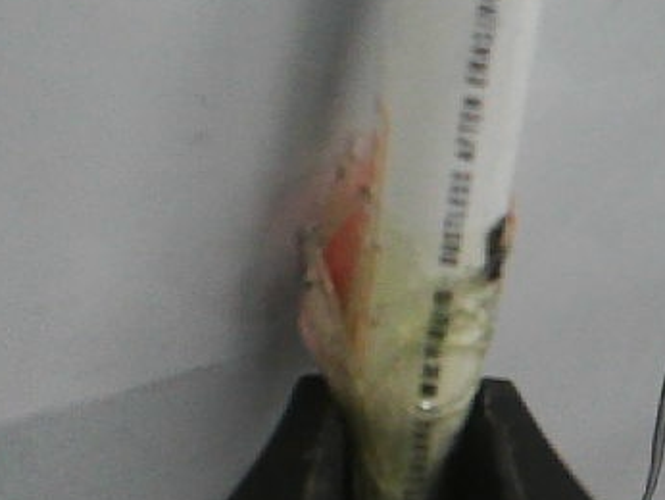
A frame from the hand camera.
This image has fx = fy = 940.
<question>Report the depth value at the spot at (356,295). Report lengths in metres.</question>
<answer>About 0.104 metres.</answer>
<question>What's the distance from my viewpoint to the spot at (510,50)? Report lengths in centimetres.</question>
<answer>About 8.6 centimetres.</answer>
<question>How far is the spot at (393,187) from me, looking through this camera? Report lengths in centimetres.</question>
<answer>About 9.4 centimetres.</answer>
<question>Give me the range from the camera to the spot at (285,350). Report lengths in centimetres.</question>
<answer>About 13.6 centimetres.</answer>
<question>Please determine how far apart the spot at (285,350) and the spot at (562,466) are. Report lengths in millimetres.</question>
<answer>About 53 millimetres.</answer>
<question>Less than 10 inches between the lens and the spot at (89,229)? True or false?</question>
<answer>True.</answer>
